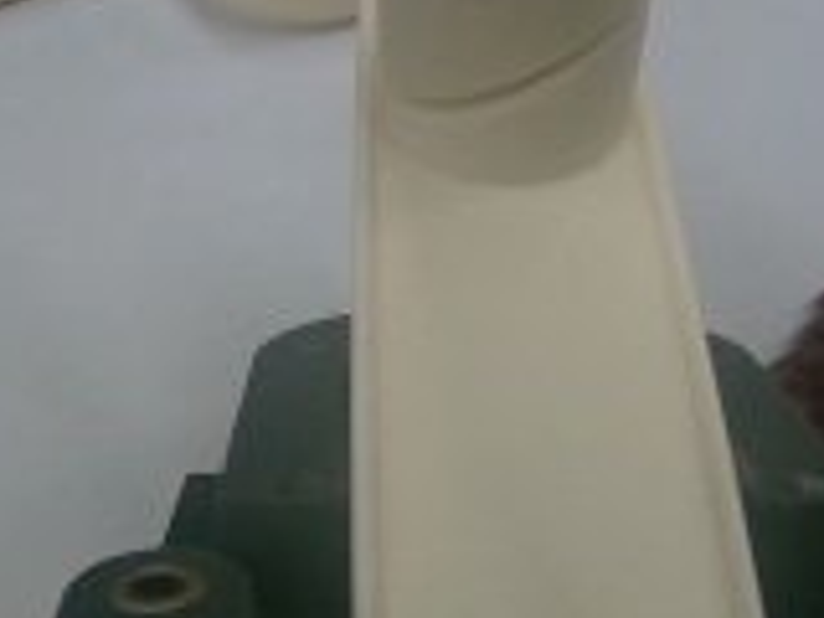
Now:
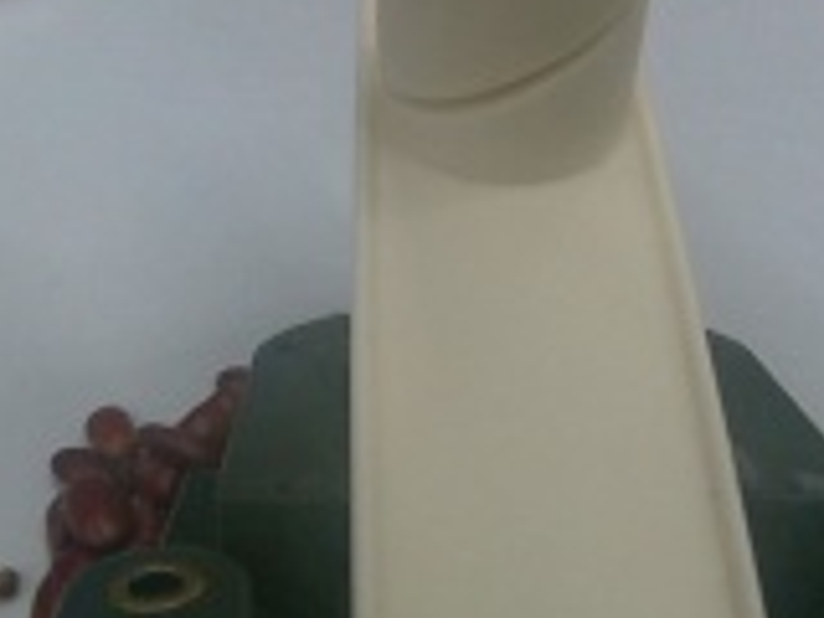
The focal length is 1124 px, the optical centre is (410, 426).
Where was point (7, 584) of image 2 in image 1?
hidden
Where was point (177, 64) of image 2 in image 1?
[699, 14]
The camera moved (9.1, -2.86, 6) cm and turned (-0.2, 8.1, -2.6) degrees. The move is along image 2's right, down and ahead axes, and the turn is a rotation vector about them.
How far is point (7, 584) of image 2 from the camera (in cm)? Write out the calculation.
Same point in image 1: hidden, so can't triangulate
Depth ~ 16.6 cm
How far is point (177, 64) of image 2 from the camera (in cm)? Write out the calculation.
Same point in image 1: (699, 14)
Lens distortion: small
With the camera's turn undone = (699, 14) rotated by (0.2, -8.1, 2.6) degrees = (553, 30)
Shift in x = 553 - 177 = 376 px
Pixels from centre = 553 - 410 = 143 px
Depth = (focal length * move right - pixels from centre * move ahead) / shift = (1124 * 9.1 - 143 * 6) / 376 = (10228.4 - 858) / 376 = 9370.4 / 376 = 24.9 cm
